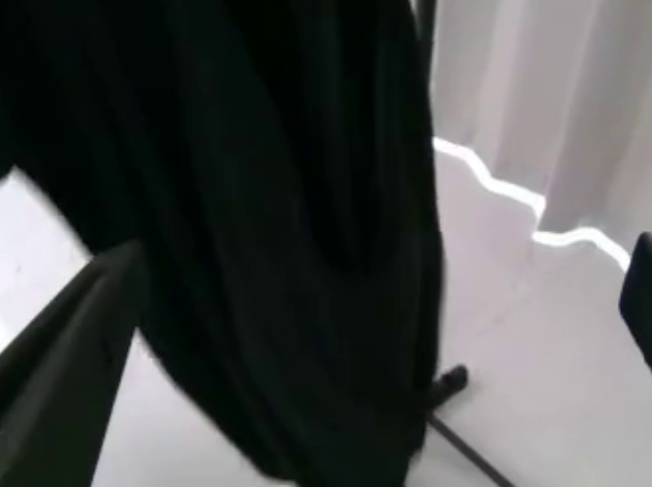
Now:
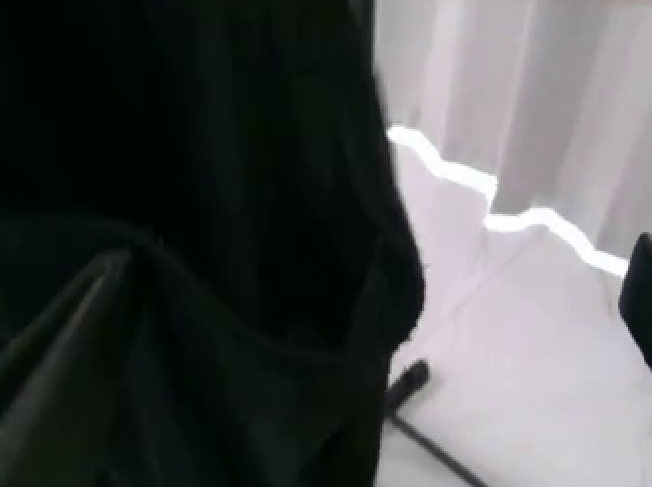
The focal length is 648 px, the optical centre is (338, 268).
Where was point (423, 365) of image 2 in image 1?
[462, 370]
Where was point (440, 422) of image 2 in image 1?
[477, 427]
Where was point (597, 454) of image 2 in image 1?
[630, 469]
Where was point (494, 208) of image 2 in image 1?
[541, 226]
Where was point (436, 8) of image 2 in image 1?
[494, 31]
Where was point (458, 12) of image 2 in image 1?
[516, 36]
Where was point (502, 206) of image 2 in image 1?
[549, 224]
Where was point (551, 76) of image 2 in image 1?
[604, 100]
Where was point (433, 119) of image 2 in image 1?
[485, 138]
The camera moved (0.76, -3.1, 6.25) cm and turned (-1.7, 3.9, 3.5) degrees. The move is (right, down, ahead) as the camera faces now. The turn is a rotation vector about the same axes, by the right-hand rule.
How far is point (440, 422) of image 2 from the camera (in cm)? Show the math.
Match in image 1: (477, 427)
Lens distortion: small
With the camera's turn undone = (477, 427) rotated by (1.7, -3.9, -3.5) degrees = (439, 398)
Disparity in y = 398 - 422 = -24 px
Pixels from centre = 398 - 268 = 130 px
Depth = (focal length × move down - pixels from centre × move ahead) / disparity = (648 × (-3.1) - 130 × 6.25) / (-24) = (-2008.8 - 812.5) / (-24) = -2821.3 / (-24) = 117.6 cm
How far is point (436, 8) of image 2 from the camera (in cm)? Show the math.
Match in image 1: (494, 31)
Lens distortion: small
With the camera's turn undone = (494, 31) rotated by (1.7, -3.9, -3.5) degrees = (434, 4)
Disparity in y = 4 - 8 = -4 px, too small to triangulate
Depth by eye ≈ 137.5 cm
